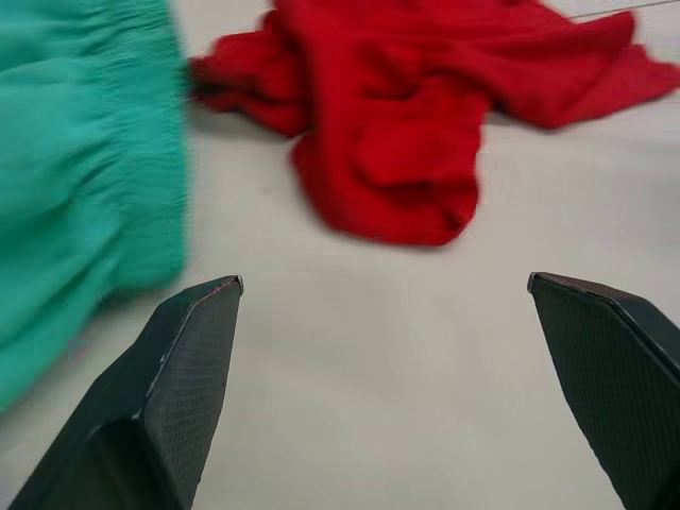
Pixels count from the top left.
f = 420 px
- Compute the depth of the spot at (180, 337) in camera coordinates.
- The spot at (180, 337) sits about 0.066 m away.
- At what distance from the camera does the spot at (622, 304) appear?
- The depth is 0.071 m.
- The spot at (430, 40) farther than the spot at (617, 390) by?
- Just about 0.210 m.
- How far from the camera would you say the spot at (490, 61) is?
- I'd estimate 0.271 m.
